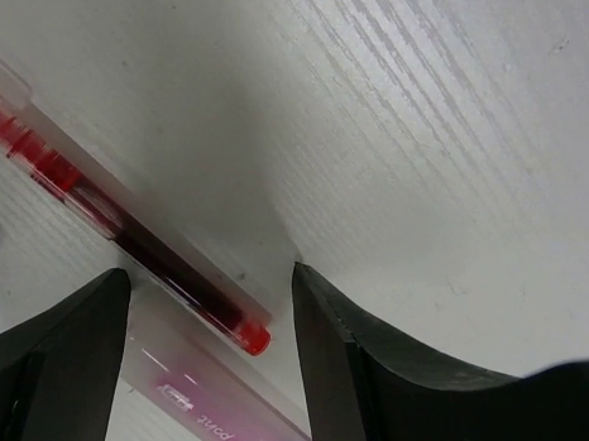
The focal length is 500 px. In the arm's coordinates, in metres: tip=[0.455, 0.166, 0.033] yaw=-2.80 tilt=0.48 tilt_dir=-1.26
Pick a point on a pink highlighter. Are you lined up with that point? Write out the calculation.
Pink highlighter: at (212, 413)
Where the gripper would land: (209, 275)
Gap right in the picture ≈ 0.000 m
Gap up in the picture ≈ -0.049 m
Picture right, in the arm's axes = (cos(yaw), sin(yaw)) = (cos(-2.80), sin(-2.80)) = (-0.942, -0.335)
Picture up, in the arm's axes = (-sin(yaw), cos(yaw)) = (0.335, -0.942)
Move = gap right × picture right + gap up × picture up = 0.000 × (-0.942, -0.335) + (-0.049) × (0.335, -0.942) = (-0.016, 0.046) m
New position = tip + move = (0.455, 0.166) + (-0.016, 0.046) = (0.439, 0.212) m
Distance to move = √((-0.016)² + 0.046²) = 0.049 m
Lined up (within 0.02 m)? 0.049 ≥ 0.02, so no
